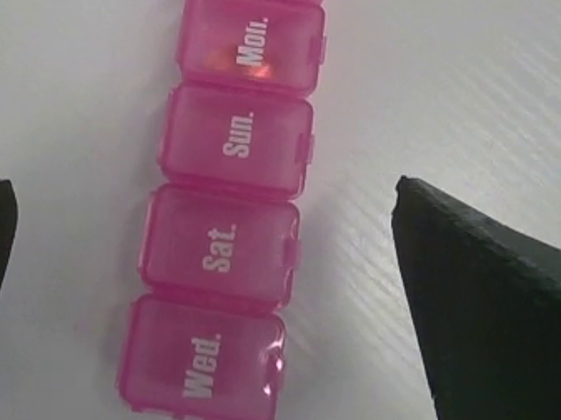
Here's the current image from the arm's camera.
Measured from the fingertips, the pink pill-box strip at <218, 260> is 2.5 cm away.
